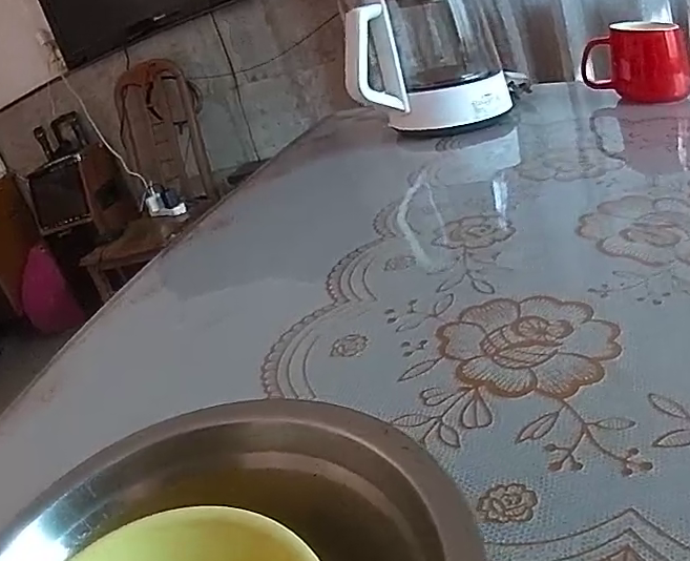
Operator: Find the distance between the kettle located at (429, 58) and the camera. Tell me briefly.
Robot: I'd say 0.642 meters.
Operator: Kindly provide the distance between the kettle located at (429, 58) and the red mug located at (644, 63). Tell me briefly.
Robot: ~0.233 meters
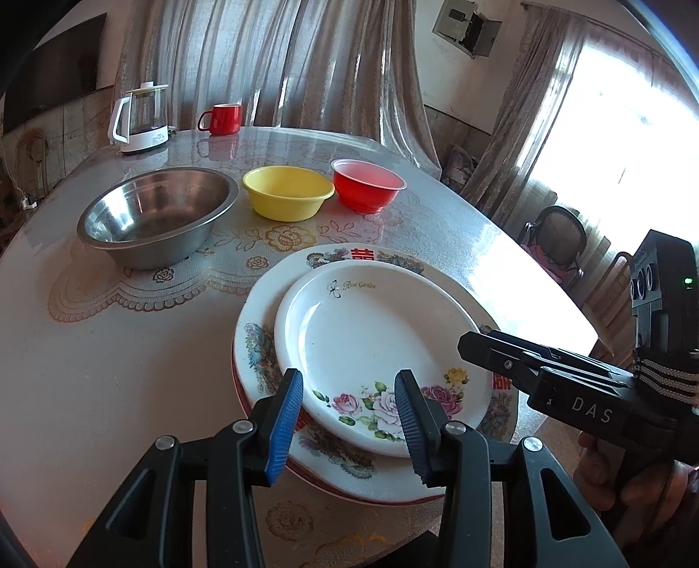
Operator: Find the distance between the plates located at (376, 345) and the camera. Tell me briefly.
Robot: I'd say 0.187 meters.
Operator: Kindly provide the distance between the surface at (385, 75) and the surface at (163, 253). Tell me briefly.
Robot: ~1.936 meters
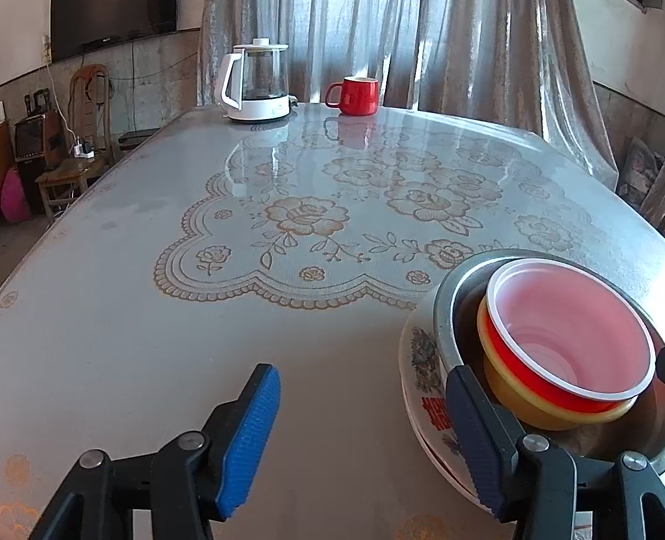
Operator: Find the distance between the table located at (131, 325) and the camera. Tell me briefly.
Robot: I'd say 0.246 meters.
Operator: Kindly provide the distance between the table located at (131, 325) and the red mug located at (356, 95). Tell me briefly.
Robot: ~0.688 meters
